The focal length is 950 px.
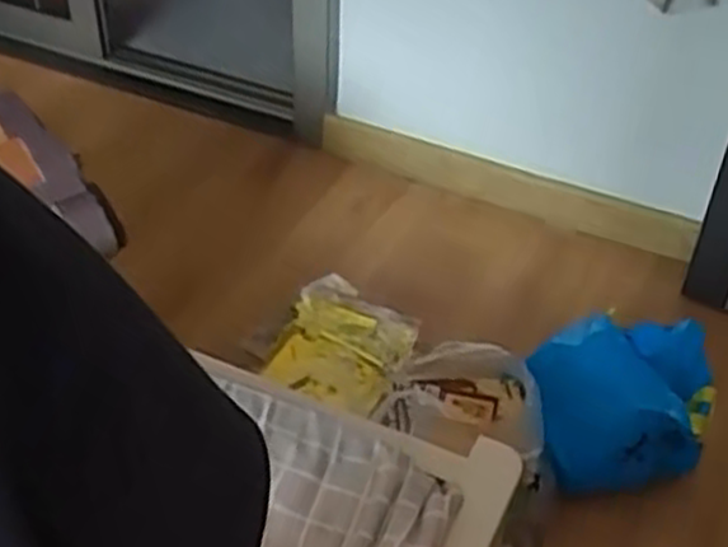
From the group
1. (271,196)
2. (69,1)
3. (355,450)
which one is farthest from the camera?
(69,1)

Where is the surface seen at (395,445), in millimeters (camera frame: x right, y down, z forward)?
(31, 170, 930)

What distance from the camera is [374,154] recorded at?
1945 millimetres

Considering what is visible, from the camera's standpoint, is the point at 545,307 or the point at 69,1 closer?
the point at 545,307

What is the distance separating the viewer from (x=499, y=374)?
139.5cm

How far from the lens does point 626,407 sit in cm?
126.9

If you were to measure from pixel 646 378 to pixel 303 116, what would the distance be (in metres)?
1.02

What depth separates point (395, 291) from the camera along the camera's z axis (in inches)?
73.51

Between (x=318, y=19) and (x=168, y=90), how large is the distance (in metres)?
0.45

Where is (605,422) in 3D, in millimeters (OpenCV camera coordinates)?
(336, 208, 1308)

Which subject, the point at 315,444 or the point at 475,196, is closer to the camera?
the point at 315,444

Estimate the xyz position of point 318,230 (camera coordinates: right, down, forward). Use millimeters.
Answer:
(-93, -86, 1920)

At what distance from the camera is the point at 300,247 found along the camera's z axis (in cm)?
194.0

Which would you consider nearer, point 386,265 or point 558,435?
point 558,435

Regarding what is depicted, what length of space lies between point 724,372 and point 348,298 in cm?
70.8

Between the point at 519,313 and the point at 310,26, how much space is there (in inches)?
28.31

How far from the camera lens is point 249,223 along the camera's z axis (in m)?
1.99

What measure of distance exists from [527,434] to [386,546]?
54.7 centimetres

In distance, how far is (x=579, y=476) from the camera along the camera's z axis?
1391 millimetres

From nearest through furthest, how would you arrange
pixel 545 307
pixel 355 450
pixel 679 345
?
pixel 355 450, pixel 679 345, pixel 545 307

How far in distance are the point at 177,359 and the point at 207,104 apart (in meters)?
1.85

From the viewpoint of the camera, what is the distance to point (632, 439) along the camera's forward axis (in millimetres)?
1310

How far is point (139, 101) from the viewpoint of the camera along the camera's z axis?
2114mm
